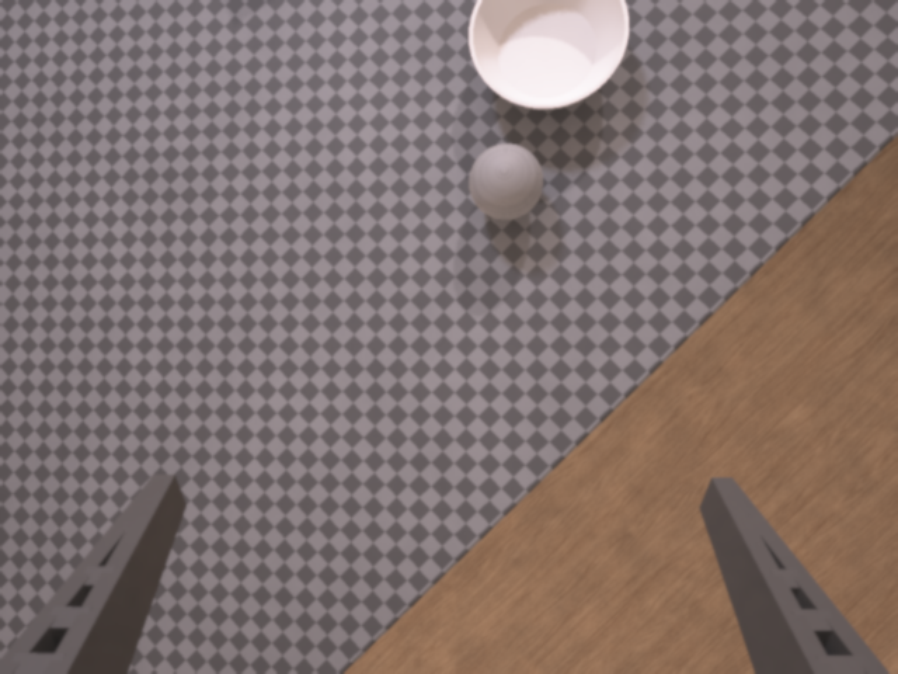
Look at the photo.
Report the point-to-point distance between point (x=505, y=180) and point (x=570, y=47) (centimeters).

roughly 9.7 cm

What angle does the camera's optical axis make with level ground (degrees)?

roughly 82°

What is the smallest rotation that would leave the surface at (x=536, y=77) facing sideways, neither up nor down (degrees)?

roughly 90°

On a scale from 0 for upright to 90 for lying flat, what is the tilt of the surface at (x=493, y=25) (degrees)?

roughly 37°

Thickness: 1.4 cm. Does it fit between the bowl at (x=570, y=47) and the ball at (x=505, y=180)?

yes

